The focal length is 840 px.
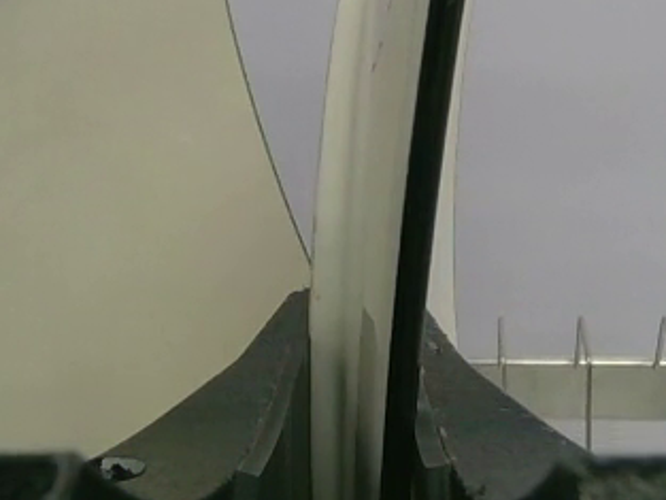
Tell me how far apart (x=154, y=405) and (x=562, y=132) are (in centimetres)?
36.8

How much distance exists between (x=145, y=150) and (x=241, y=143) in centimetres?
5.7

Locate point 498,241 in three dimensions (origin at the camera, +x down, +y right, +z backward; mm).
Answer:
(-6, 107, -535)

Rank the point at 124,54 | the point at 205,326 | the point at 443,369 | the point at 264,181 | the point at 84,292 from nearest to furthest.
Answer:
the point at 443,369, the point at 84,292, the point at 124,54, the point at 205,326, the point at 264,181

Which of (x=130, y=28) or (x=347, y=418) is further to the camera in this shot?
(x=130, y=28)

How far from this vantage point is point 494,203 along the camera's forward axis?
0.523 meters

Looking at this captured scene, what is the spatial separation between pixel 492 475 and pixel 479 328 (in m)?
0.503

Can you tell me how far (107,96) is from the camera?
7.37 inches

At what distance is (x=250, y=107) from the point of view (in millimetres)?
263

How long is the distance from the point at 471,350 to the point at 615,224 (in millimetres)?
131

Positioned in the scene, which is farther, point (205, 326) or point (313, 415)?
point (205, 326)

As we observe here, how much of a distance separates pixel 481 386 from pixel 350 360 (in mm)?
18

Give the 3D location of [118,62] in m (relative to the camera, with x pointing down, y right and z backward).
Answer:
(-0.043, -0.050, -0.193)

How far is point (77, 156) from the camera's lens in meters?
0.174

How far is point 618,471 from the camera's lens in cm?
3.4

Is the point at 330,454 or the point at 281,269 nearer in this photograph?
the point at 330,454

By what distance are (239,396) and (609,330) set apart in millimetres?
495

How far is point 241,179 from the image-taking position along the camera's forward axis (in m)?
0.251

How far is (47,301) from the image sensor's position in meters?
0.159

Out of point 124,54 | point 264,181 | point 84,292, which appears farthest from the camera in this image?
point 264,181

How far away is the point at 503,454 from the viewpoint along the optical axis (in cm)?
7.8

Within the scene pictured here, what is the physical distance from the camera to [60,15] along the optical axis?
17.3 cm

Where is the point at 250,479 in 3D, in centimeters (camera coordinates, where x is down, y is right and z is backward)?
(1.9, -0.7, -7.0)
